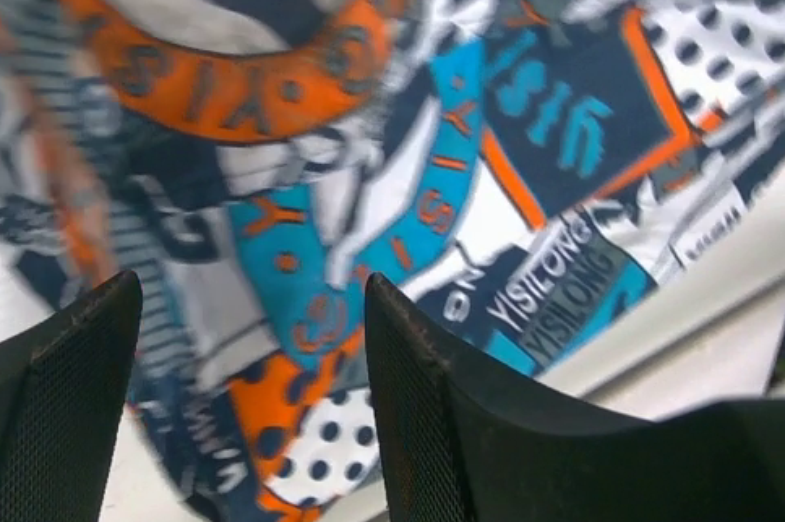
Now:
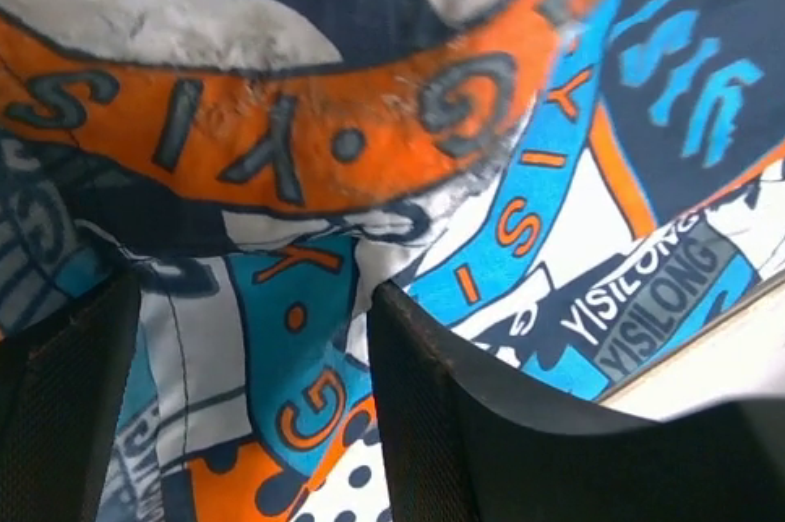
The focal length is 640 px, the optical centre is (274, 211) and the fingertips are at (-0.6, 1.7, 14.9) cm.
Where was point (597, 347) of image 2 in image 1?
[522, 334]
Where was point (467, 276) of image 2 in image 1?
[401, 246]
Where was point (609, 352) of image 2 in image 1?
[532, 338]
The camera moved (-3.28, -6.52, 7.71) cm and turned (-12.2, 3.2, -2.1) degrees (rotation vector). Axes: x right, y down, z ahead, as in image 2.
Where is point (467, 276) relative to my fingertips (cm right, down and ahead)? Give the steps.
Match in image 1: (401, 246)
Lens distortion: small
Without the rotation = (401, 246) rotated by (12.2, -3.2, 2.1) degrees = (366, 113)
Parallax in y = 113 - 276 = -163 px
Pixels from centre = 113 - 211 = -98 px
Depth = (focal length * move down - pixels from centre * move ahead) / parallax = (640 * (-6.52) - (-98) * 7.71) / (-163) = (-4172.8 - (-755.58)) / (-163) = -3417.22 / (-163) = 21.0 cm
Right of the camera = (x - centre x) * depth / focal length = (467 - 274) * 21.0 / 640 = 6.3 cm
Down from the camera = (y - centre y) * depth / focal length = (276 - 211) * 21.0 / 640 = 2.1 cm
Offset = (right, down, depth) - fingertips = (6.3, 2.1, 21.0) - (-0.6, 1.7, 14.9) = (6.9, 0.4, 6.1) cm
Between the fingers? no
